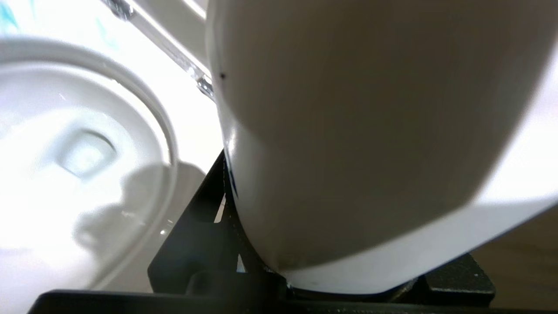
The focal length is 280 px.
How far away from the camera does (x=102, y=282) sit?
35.7cm

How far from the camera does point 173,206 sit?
14.93 inches
